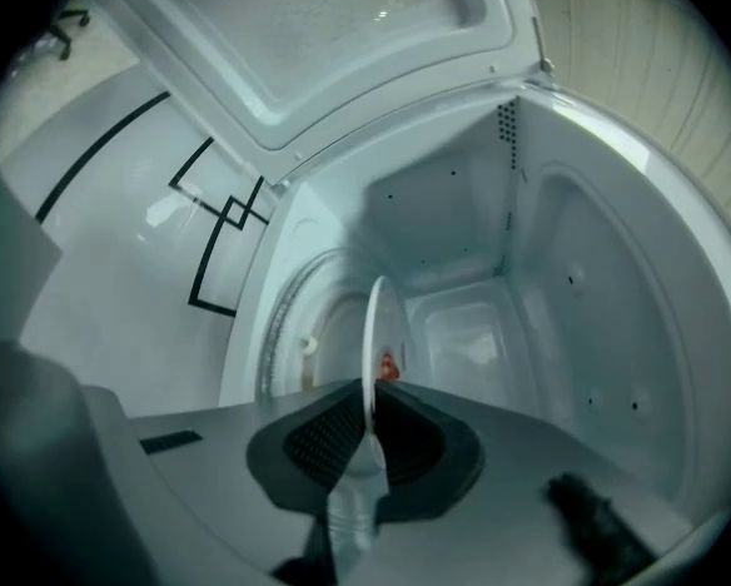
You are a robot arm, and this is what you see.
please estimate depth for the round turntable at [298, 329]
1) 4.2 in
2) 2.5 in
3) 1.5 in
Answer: 1
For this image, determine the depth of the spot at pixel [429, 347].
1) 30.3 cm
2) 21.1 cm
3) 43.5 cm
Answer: 1
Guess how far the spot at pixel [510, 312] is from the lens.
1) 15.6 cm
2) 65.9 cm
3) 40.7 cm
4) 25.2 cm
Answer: 4
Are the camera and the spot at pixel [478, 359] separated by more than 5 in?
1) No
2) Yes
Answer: 2
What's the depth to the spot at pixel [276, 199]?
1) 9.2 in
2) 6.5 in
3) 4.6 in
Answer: 2
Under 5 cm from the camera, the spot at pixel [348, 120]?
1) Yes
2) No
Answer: 2
